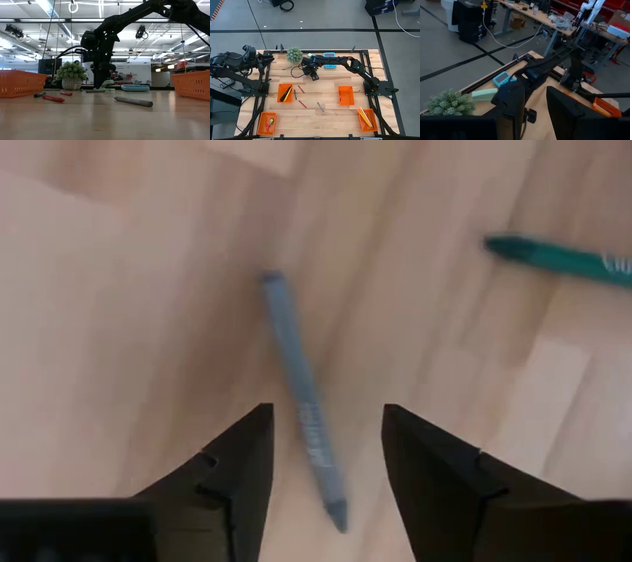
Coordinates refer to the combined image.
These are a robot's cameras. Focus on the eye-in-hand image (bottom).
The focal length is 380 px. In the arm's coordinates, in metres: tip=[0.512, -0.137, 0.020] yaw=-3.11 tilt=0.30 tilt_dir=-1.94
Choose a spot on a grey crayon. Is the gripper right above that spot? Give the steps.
Grey crayon: at (302, 412)
Going straight down, the gripper lands at: (324, 408)
Error right in the picture ≈ -0.007 m
Error up in the picture ≈ -0.001 m
Picture right, in the arm's axes = (cos(yaw), sin(yaw)) = (cos(-3.11), sin(-3.11)) = (-1.000, -0.032)
Picture up, in the arm's axes = (-sin(yaw), cos(yaw)) = (0.032, -1.000)
Move = error right * picture right + error up * picture up = -0.007 * (-1.000, -0.032) + (-0.001) * (0.032, -1.000) = (0.007, 0.001) m
New position = tip + move = (0.512, -0.137) + (0.007, 0.001) = (0.519, -0.136) m
Length of the move = sqrt(0.007^2 + 0.001^2) = 0.007 m
Lined up (within 0.02 m)? 0.007 < 0.02, so yes
